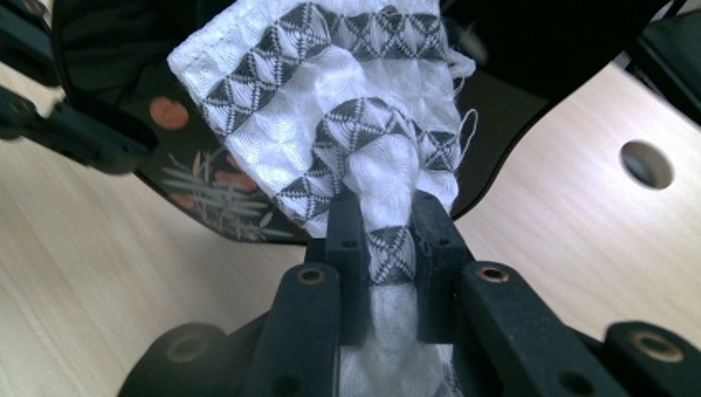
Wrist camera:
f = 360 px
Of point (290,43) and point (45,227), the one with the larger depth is point (45,227).
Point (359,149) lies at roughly 92 millimetres from the camera.
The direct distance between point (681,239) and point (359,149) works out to 345 millimetres.
